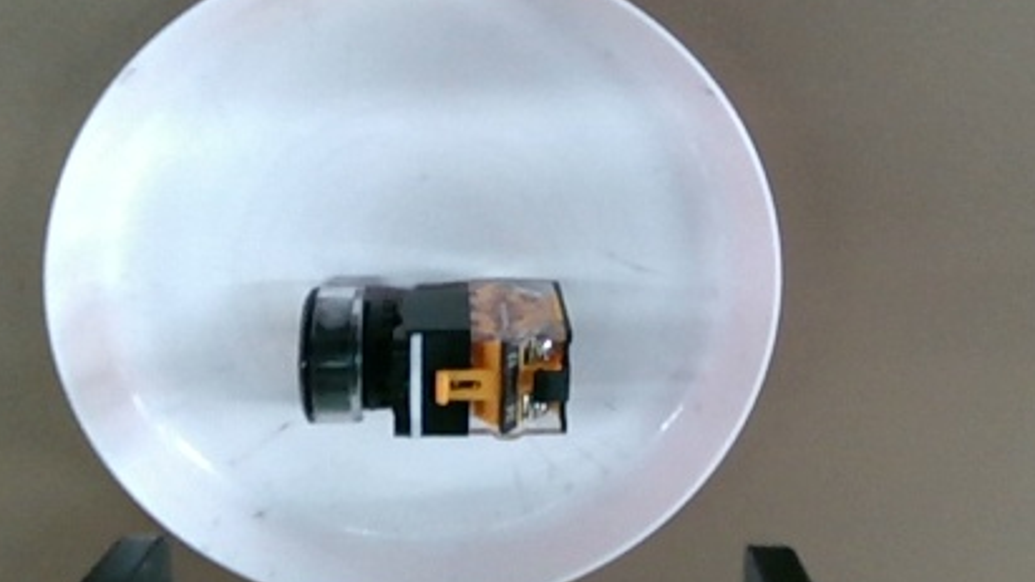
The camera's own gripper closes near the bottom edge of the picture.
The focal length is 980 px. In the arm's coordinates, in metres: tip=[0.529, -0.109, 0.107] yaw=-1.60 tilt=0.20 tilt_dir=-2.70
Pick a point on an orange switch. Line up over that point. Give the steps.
Orange switch: pixel (441, 353)
Going straight down, the gripper lands at: (451, 369)
Error right in the image: about -0.002 m
Error up in the image: about 0.004 m
Image right, in the arm's axes = (cos(yaw), sin(yaw)) = (cos(-1.60), sin(-1.60)) = (-0.029, -1.000)
Image up, in the arm's axes = (-sin(yaw), cos(yaw)) = (1.000, -0.029)
Move = error right * image right + error up * image up = -0.002 * (-0.029, -1.000) + 0.004 * (1.000, -0.029) = (0.004, 0.002) m
Target = tip + move = (0.529, -0.109) + (0.004, 0.002) = (0.533, -0.107) m
Distance to move = sqrt(0.004^2 + 0.002^2) = 0.004 m
Lined up before the move (within 0.02 m)? 0.004 < 0.02, so yes
